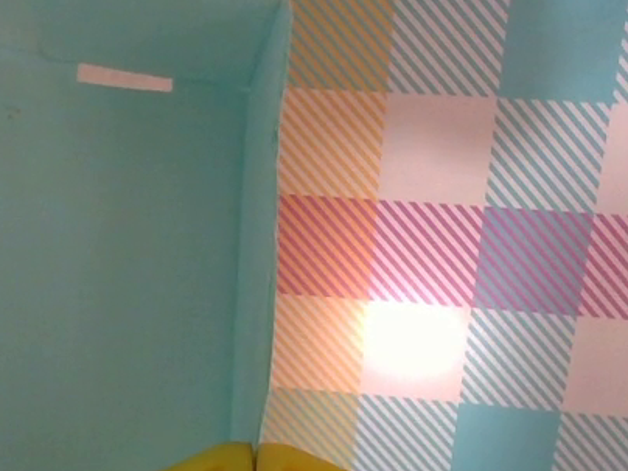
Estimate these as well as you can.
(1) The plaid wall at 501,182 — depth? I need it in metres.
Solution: It's 0.522m away.
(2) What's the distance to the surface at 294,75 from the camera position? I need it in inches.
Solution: 19.9in, roughly.
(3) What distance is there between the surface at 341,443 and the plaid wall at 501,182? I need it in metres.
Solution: They're about 0.270m apart.
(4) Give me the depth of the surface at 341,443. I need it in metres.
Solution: It's 0.562m away.
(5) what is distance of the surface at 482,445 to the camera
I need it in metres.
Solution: The depth is 0.563m.
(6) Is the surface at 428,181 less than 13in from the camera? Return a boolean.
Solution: False
